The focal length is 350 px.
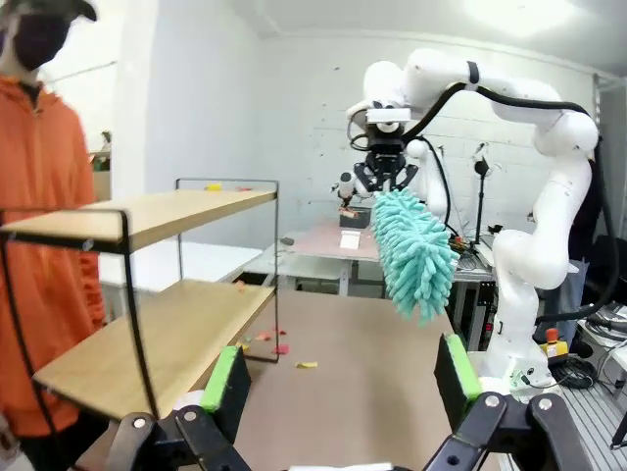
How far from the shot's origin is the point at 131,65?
164.5 centimetres

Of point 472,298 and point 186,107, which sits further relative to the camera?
point 186,107

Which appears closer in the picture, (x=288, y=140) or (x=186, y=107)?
(x=186, y=107)

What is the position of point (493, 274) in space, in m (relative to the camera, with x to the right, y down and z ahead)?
(0.987, 0.120, 1.862)

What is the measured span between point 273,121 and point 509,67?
2.551m

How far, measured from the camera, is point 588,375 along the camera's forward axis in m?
0.776

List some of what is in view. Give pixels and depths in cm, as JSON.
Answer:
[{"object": "duster", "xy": [411, 250], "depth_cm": 33.2}, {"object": "shelf", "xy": [148, 325], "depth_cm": 47.3}]

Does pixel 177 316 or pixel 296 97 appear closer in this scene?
pixel 177 316

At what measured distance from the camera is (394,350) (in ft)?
2.451

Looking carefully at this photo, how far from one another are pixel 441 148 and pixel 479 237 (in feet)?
4.283

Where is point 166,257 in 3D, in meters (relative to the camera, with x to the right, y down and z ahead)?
(-0.670, 0.018, 1.431)

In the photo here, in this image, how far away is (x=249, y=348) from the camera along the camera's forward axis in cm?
74.1

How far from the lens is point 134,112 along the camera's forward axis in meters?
1.731

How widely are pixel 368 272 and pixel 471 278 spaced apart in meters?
0.914

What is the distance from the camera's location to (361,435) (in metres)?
0.491

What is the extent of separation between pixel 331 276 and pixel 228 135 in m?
1.696

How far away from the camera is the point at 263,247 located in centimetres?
378.2

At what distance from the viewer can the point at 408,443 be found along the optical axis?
468mm
